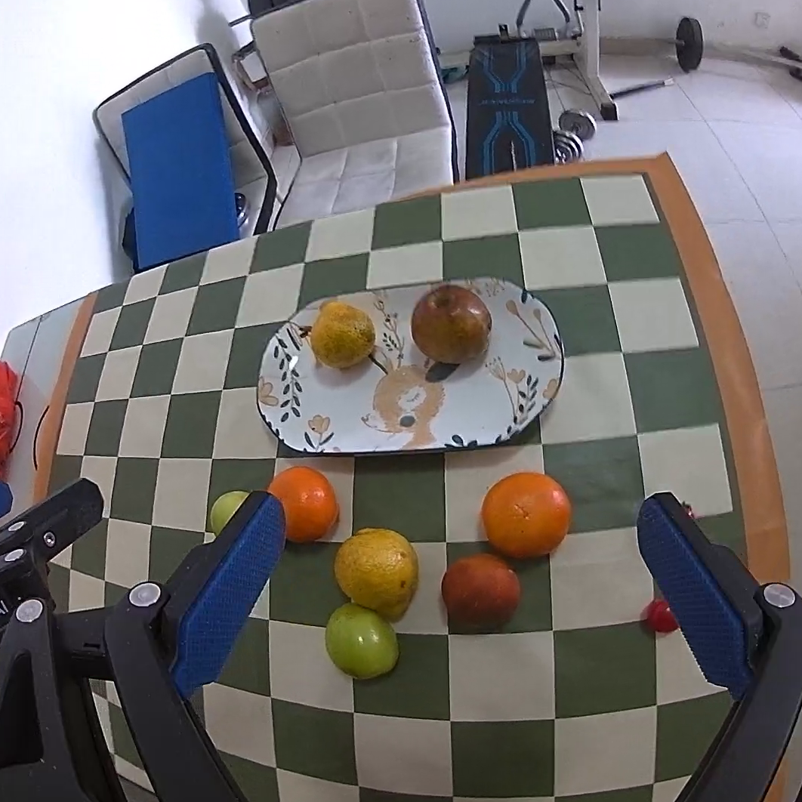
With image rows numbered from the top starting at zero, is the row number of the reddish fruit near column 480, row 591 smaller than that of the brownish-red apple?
no
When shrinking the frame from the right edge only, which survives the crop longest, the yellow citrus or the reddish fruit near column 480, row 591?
the yellow citrus
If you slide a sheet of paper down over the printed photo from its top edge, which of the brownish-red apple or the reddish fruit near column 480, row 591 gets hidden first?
the brownish-red apple
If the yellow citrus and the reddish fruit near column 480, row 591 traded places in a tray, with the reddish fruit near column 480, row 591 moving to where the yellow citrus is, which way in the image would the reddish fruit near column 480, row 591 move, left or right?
left
